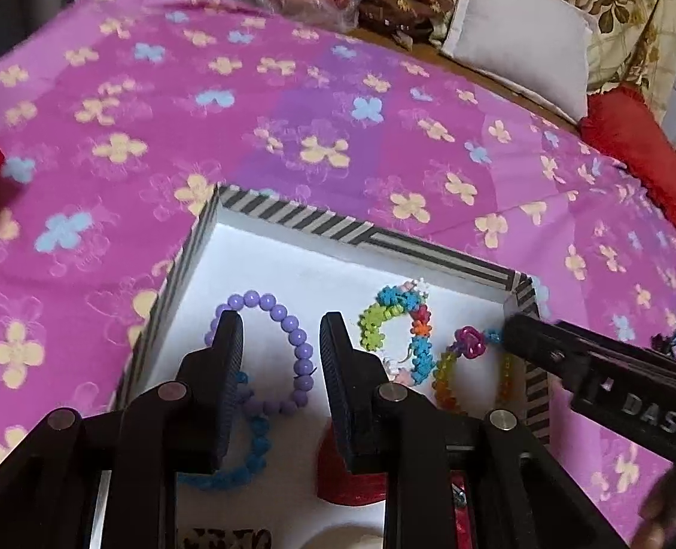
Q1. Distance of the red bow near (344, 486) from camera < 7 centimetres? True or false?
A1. False.

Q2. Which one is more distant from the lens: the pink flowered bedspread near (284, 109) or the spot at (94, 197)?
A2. The pink flowered bedspread near (284, 109).

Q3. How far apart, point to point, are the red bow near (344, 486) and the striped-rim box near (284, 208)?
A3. Approximately 16.2 centimetres.

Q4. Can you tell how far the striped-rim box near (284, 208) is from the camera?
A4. Approximately 21.9 centimetres.

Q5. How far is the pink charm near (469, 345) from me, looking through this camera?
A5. Approximately 23.6 centimetres.

